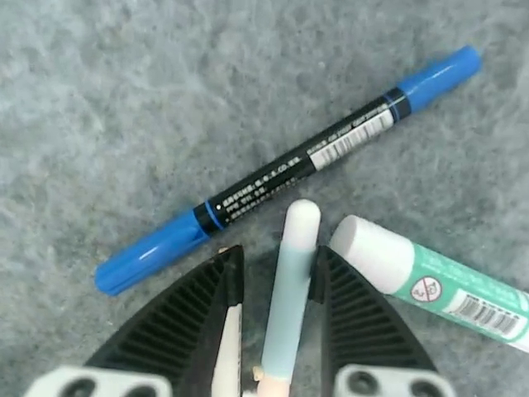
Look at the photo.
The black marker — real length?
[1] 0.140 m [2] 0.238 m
1
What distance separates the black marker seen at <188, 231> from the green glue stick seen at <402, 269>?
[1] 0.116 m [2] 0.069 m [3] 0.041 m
2
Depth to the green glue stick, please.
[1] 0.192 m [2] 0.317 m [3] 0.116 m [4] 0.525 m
3
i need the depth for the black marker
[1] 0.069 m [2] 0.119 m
2
